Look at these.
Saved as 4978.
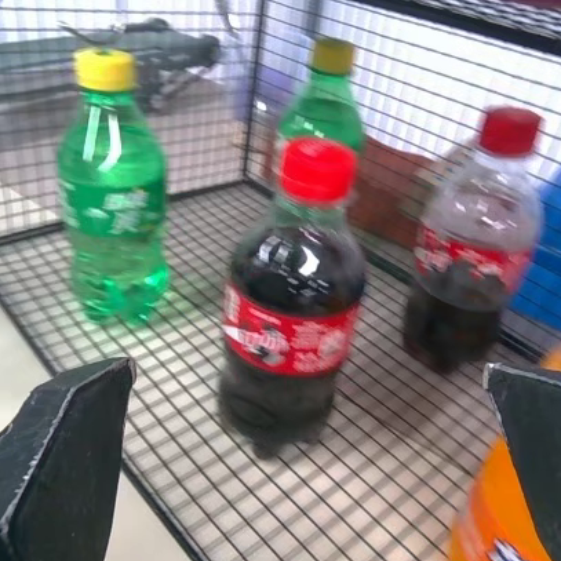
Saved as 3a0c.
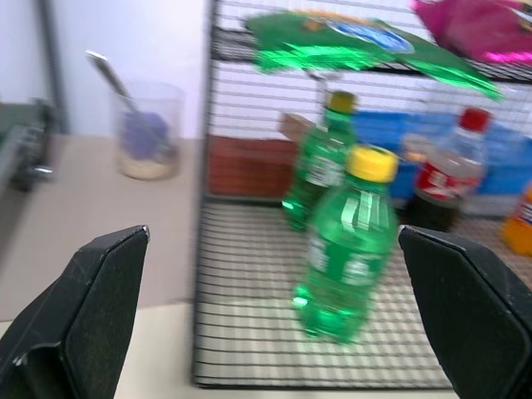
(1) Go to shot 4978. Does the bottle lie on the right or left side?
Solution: left
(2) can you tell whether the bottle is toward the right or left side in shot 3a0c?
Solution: right
